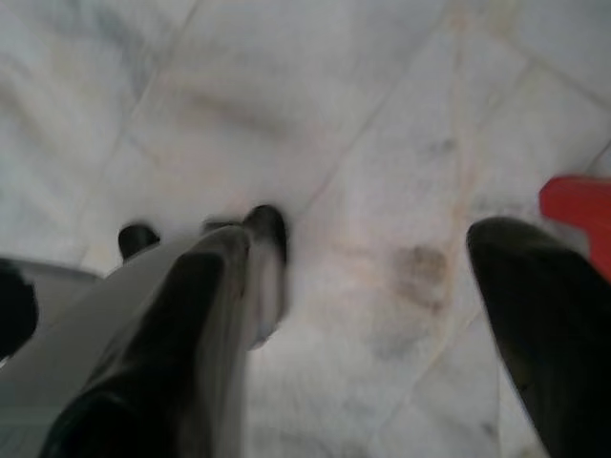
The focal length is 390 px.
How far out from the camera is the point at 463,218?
0.62 metres

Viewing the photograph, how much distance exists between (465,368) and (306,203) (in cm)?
39.6

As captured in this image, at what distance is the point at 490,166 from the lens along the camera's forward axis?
1.986ft

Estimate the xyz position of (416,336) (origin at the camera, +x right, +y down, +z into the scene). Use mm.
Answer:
(186, 190, 655)

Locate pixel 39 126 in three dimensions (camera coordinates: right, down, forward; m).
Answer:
(-0.430, -0.159, 0.612)

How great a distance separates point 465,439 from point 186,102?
29.53 inches

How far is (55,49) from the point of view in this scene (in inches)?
23.30

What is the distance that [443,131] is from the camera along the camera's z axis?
0.60m

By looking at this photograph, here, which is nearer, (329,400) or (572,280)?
(572,280)

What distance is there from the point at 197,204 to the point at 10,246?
33.3 cm

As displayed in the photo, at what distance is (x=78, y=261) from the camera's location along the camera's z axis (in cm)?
64.5

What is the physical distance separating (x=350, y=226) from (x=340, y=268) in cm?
7.2

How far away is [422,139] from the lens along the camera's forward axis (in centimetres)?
60.0

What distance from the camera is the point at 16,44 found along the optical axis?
59.2 centimetres

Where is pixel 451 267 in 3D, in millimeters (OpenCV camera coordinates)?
(237, 70, 633)

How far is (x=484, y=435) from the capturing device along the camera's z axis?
68.4cm

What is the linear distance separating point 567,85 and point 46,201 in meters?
0.85

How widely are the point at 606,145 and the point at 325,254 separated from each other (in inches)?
18.62

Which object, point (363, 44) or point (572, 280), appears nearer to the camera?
point (572, 280)

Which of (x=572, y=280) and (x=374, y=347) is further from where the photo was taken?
(x=374, y=347)

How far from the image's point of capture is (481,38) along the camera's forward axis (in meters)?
0.57
